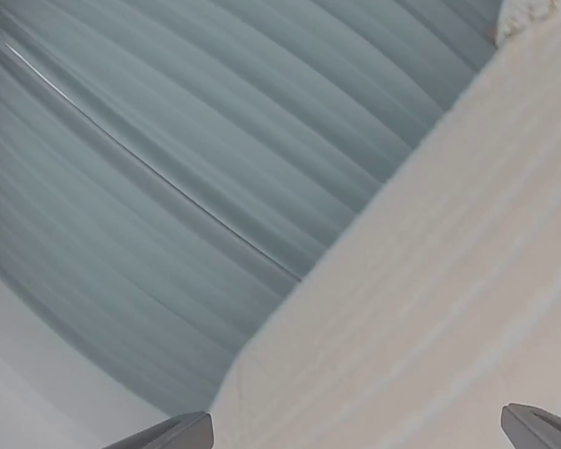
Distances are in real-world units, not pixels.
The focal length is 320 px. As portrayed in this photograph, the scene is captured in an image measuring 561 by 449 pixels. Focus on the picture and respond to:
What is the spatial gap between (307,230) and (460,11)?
114.5 cm

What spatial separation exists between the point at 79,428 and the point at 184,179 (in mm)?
1771

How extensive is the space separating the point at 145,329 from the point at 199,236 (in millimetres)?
780

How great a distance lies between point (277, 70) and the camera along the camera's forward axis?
125.9cm

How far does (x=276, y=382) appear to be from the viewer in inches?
24.34

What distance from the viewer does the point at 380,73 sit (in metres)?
1.174

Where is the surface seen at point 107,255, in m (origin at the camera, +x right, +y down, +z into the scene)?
(-0.983, 0.159, 1.746)

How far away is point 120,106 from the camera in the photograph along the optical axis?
1458mm

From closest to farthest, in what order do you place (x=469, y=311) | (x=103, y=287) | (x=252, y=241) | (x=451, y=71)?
(x=469, y=311) < (x=451, y=71) < (x=252, y=241) < (x=103, y=287)

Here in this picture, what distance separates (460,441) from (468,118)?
677 millimetres

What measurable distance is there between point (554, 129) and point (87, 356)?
2.674 metres

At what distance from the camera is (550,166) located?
0.820ft

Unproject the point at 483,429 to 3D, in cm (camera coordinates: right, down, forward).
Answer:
(12.3, 12.9, 14.9)

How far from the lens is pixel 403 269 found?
0.435 metres

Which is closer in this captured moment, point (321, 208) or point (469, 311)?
point (469, 311)

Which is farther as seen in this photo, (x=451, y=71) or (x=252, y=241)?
(x=252, y=241)

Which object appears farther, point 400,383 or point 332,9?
point 332,9

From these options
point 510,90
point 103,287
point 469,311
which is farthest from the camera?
point 103,287

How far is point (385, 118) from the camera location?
1.217 metres

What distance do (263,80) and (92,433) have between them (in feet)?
7.607

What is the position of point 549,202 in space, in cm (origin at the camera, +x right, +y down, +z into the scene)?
(23.8, -2.5, 22.3)

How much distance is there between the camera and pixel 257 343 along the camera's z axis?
1.166m

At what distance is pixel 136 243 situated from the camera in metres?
1.674
